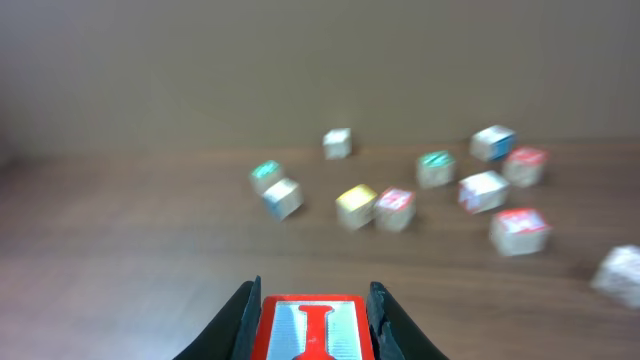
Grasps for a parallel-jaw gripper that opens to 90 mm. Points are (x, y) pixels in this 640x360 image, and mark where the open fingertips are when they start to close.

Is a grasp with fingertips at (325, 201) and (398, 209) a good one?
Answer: No

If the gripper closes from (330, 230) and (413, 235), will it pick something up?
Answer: No

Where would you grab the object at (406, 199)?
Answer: [[336, 213], [415, 220]]

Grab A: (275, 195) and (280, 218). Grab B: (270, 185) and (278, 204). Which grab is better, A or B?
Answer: A

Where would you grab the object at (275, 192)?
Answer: [[260, 199], [309, 208]]

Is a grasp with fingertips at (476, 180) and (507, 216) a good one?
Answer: Yes

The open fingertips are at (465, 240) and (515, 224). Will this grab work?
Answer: No

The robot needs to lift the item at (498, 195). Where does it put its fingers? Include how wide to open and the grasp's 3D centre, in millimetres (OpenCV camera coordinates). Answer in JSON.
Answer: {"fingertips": [[449, 204], [509, 192]], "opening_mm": 71, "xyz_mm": [186, 22, 370]}

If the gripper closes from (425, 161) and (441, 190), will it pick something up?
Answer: Yes

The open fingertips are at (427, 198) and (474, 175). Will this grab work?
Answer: No

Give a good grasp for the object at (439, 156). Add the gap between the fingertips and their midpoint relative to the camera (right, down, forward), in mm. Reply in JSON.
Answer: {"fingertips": [[417, 181], [453, 173]], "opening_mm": 48, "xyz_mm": [152, -2, 413]}

